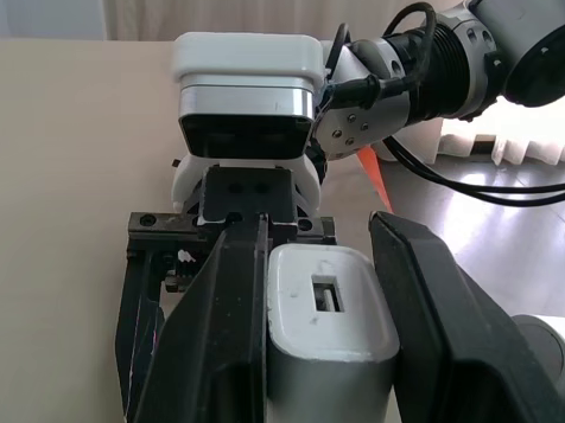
farther from viewpoint the white charger at <327, 347> vs the surface at <467, 188> ... surface at <467, 188>
farther from viewpoint the surface at <330, 232> vs the surface at <332, 284> ... surface at <330, 232>
farther from viewpoint the surface at <132, 356> vs the surface at <480, 101> ... surface at <480, 101>
farther from viewpoint the surface at <318, 288> vs the surface at <143, 252> ... surface at <143, 252>
